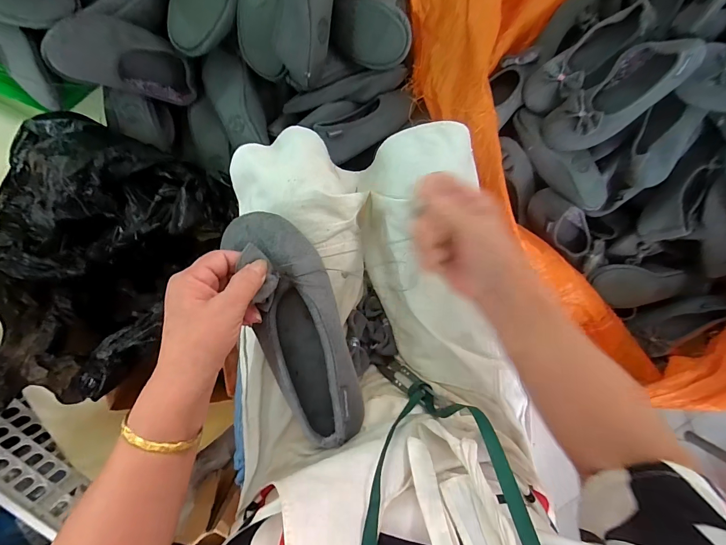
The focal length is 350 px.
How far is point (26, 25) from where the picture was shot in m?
0.543

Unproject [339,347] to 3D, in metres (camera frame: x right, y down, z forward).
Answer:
(-0.023, 0.073, 0.338)

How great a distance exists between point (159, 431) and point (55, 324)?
0.441 meters

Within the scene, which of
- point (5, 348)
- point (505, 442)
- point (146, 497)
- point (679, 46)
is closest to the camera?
point (146, 497)

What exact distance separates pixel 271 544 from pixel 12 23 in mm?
788

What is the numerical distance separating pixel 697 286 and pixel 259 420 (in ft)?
3.493

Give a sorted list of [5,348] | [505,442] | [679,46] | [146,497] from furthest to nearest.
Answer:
[5,348] → [679,46] → [505,442] → [146,497]

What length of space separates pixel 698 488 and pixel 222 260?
0.409m

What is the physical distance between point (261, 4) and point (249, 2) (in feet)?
0.069

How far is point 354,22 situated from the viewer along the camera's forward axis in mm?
587

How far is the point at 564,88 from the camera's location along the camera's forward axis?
64.5 centimetres

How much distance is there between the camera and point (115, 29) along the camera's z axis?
20.87 inches

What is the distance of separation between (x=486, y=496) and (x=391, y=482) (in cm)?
7.1

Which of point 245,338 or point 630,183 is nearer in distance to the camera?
point 245,338

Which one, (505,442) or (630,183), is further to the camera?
(630,183)

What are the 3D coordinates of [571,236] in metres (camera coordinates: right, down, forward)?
(0.462, -0.080, 0.763)

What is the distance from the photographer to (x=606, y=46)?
64.5 cm

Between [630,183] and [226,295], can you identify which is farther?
[630,183]

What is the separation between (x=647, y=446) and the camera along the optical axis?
0.916 feet

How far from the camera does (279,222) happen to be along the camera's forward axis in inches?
13.16

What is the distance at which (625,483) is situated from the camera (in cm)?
25.7

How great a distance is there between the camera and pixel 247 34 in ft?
1.860

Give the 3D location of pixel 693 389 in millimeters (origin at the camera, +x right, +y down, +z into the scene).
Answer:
(574, 202, 594)
